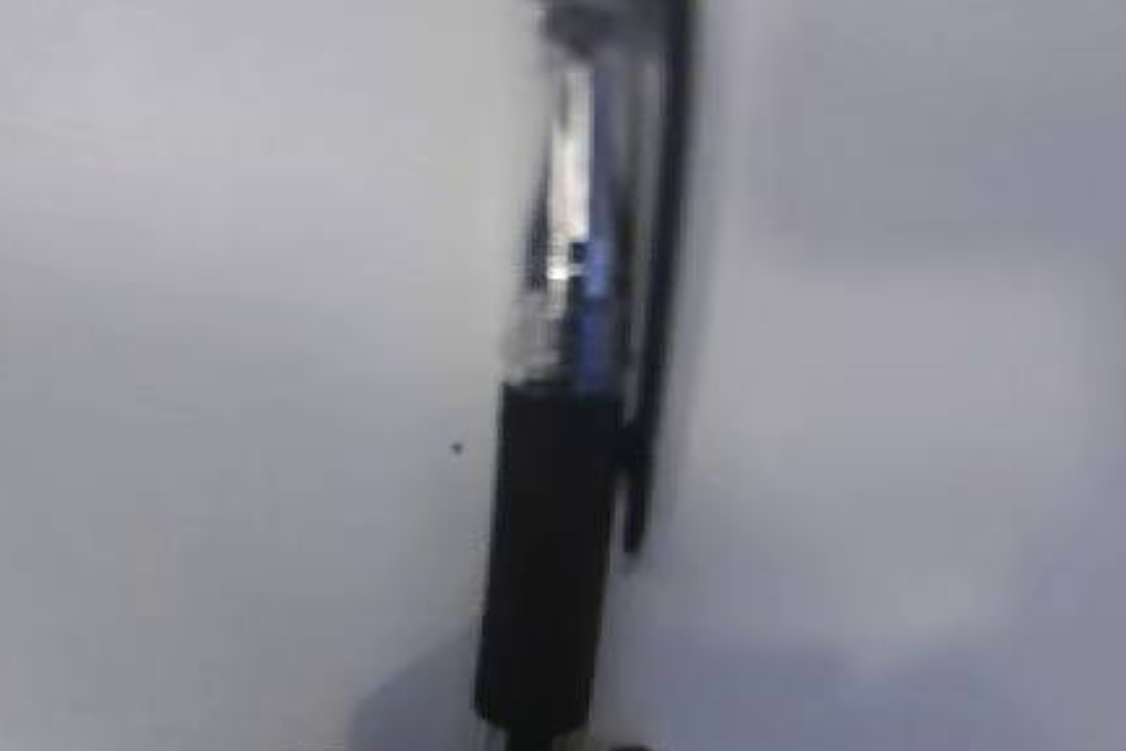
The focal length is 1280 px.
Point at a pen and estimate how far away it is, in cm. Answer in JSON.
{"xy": [600, 267], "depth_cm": 11.0}
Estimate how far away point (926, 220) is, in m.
0.108
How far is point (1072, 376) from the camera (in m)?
0.110
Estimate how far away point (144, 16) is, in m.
0.110
